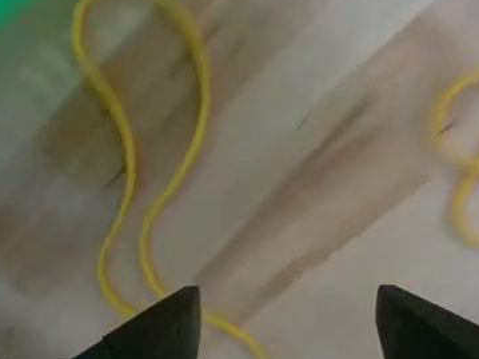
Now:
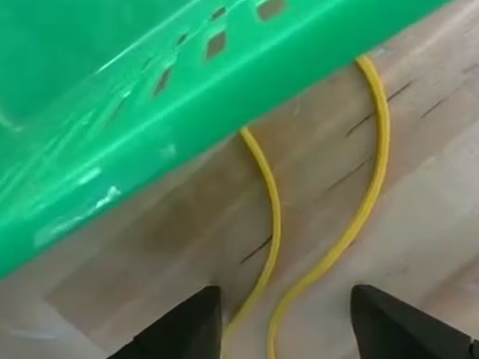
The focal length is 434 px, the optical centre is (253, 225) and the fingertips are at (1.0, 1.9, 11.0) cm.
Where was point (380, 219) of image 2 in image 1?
[213, 143]
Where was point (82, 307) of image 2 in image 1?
out of view
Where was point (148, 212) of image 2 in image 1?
[21, 149]
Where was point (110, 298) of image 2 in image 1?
out of view
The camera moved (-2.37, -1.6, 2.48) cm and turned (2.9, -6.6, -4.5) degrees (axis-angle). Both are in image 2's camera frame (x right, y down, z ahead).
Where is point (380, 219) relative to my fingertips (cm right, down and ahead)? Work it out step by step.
In image 1: (213, 143)
Lens distortion: small
Corrected for the turn = (213, 143) rotated by (-2.9, 6.6, 4.5) degrees = (269, 165)
Shift in x = 269 - 380 = -111 px
Pixels from centre = 269 - 253 = 16 px
Depth = (focal length * move right - pixels from centre * move ahead) / shift = (434 * (-2.37) - 16 * 2.48) / (-111) = (-1028.58 - 39.68) / (-111) = -1068.26 / (-111) = 9.6 cm
Right of the camera = (x - centre x) * depth / focal length = (380 - 253) * 9.6 / 434 = 2.8 cm
Down from the camera = (y - centre y) * depth / focal length = (219 - 225) * 9.6 / 434 = -0.1 cm
Offset = (right, down, depth) - fingertips = (2.8, -0.1, 9.6) - (1.0, 1.9, 11.0) = (1.8, -2.0, -1.4) cm
Would the fingertips close on that exact spot? no
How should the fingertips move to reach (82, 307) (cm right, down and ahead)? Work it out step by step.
In image 1: out of view, so can't triangulate
Estimated depth ≈ 11.2 cm
Right of the camera = (x - centre x) * depth / focal length = (82 - 253) * 11.2 / 434 = -4.4 cm
Down from the camera = (y - centre y) * depth / focal length = (307 - 225) * 11.2 / 434 = 2.1 cm
Offset = (right, down, depth) - fingertips = (-4.4, 2.1, 11.2) - (1.0, 1.9, 11.0) = (-5.4, 0.2, 0.2) cm
Would the fingertips close on that exact spot? no
